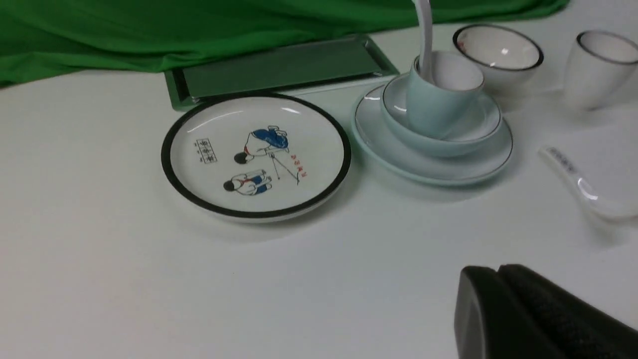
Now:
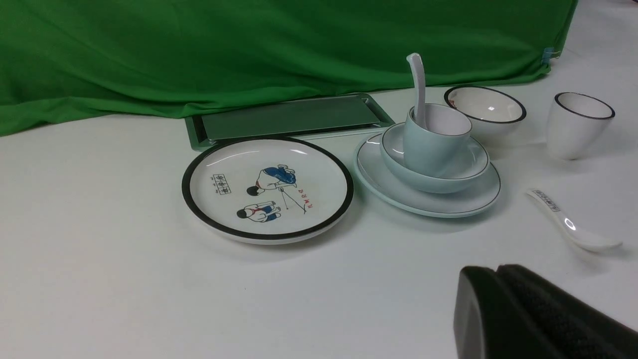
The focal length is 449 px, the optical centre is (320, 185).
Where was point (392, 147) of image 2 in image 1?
[394, 104]
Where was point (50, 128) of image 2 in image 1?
[16, 88]
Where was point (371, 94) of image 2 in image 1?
[371, 36]
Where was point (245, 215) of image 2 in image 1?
[233, 188]
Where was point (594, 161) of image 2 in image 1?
[615, 111]
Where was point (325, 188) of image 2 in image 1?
[320, 153]
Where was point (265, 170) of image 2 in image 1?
[254, 133]
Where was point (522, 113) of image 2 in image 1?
[539, 58]
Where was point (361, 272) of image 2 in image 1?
[359, 250]
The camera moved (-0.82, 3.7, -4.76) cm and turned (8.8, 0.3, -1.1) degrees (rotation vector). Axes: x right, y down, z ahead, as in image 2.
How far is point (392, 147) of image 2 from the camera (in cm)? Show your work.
Match in image 1: (394, 104)
Lens distortion: small
With the camera's turn undone = (394, 104) rotated by (-8.8, -0.3, 1.1) degrees = (391, 175)
Parallax in y = 175 - 147 = 28 px
Pixels from centre = 175 - 185 = -10 px
Depth = (focal length * move down - pixels from centre * move ahead) / parallax = (449 * 3.7 - (-10) * (-4.76)) / 28 = (1661.3 - 47.6) / 28 = 1613.7 / 28 = 57.6 cm
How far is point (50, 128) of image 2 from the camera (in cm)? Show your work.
Match in image 1: (16, 88)
Lens distortion: small
With the camera's turn undone = (16, 88) rotated by (-8.8, -0.3, 1.1) degrees = (20, 152)
Parallax in x = 20 - 50 = -30 px
Pixels from centre = 20 - 320 = -300 px
Depth = (focal length * move right - pixels from centre * move ahead) / parallax = (449 * (-0.82) - (-300) * (-4.76)) / (-30) = (-368.18 - 1428) / (-30) = -1796.18 / (-30) = 59.9 cm
